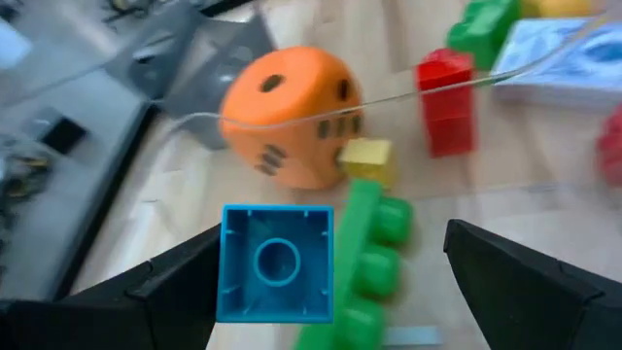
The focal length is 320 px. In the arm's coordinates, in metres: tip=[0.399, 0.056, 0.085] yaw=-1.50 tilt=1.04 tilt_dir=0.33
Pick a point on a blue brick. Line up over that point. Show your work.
Blue brick: at (277, 262)
Going straight down, the gripper lands at: (342, 233)
Error right in the picture ≈ -0.015 m
Error up in the picture ≈ -0.015 m
Picture right, in the arm's axes = (cos(yaw), sin(yaw)) = (cos(-1.50), sin(-1.50)) = (0.071, -0.997)
Picture up, in the arm's axes = (-sin(yaw), cos(yaw)) = (0.997, 0.071)
Move = error right · picture right + error up · picture up = -0.015 · (0.071, -0.997) + (-0.015) · (0.997, 0.071) = (-0.016, 0.014) m
Goal = tip + move = (0.399, 0.056) + (-0.016, 0.014) = (0.383, 0.070) m
Distance to move = √((-0.016)² + 0.014²) = 0.021 m
Lined up to begin with (within 0.02 m)? 0.021 ≥ 0.02, so no
